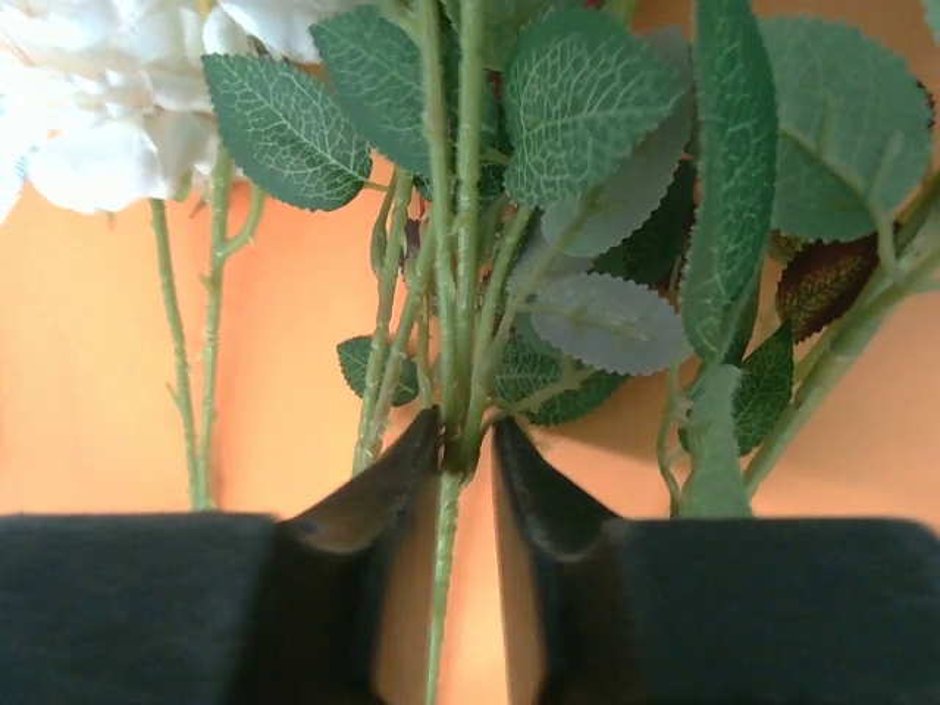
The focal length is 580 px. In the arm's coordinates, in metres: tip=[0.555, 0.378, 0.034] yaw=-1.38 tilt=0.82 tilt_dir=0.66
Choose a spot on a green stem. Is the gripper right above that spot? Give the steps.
Green stem: pixel (197, 495)
Spot straight below the gripper: (480, 416)
Offset right in the image ≈ -0.113 m
Offset up in the image ≈ -0.044 m
Image right, in the arm's axes = (cos(yaw), sin(yaw)) = (cos(-1.38), sin(-1.38)) = (0.190, -0.982)
Image up, in the arm's axes = (-sin(yaw), cos(yaw)) = (0.982, 0.190)
Move = offset right × image right + offset up × image up = -0.113 × (0.190, -0.982) + (-0.044) × (0.982, 0.190) = (-0.065, 0.103) m
Goal = tip + move = (0.555, 0.378) + (-0.065, 0.103) = (0.490, 0.481) m
Length of the move = √((-0.065)² + 0.103²) = 0.122 m
Lined up (within 0.02 m)? 0.122 ≥ 0.02, so no
